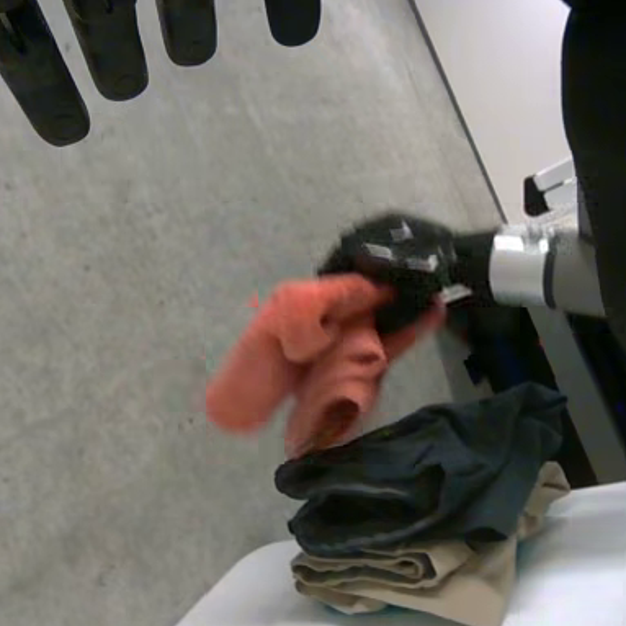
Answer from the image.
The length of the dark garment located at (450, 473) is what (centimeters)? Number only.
25.5
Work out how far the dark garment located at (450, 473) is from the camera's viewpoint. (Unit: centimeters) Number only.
52.1
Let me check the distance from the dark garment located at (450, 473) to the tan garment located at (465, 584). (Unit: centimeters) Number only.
10.0
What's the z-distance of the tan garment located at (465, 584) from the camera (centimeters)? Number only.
53.4
